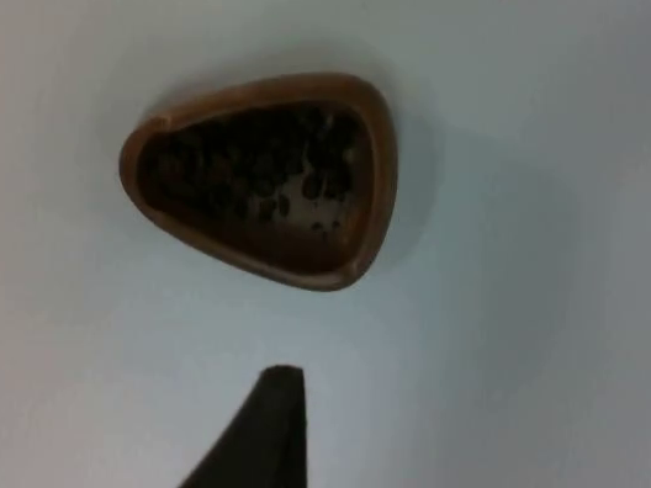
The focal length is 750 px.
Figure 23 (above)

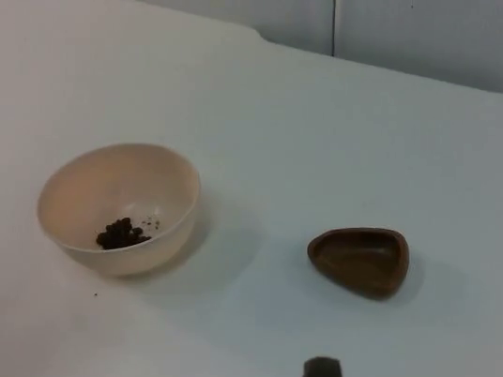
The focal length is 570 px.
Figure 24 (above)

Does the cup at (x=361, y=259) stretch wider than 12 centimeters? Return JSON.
{"result": false}
